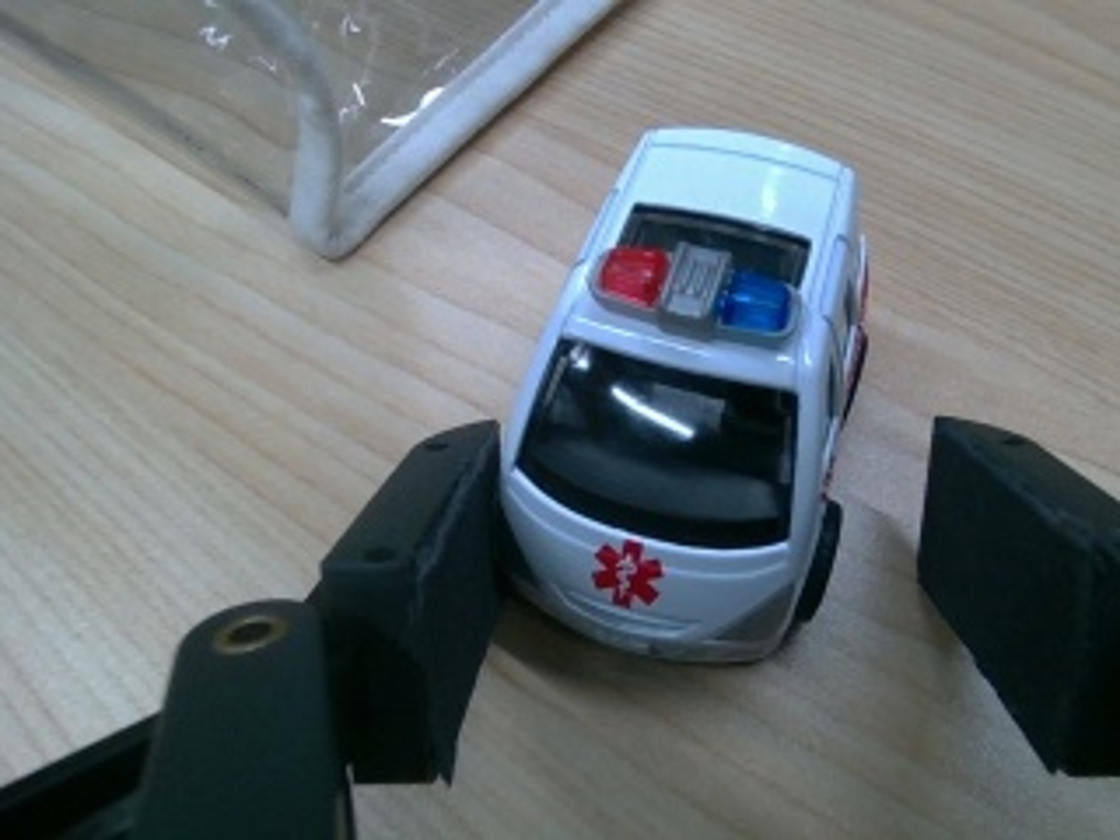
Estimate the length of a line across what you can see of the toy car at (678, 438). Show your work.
True span ≈ 6.0 cm
Edges: (646, 654), (724, 131)
Span in pixels = √((724 − 646)² + (654 − 131)²) = 529 px
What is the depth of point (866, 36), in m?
0.17
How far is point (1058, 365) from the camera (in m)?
0.12
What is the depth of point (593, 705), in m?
0.10
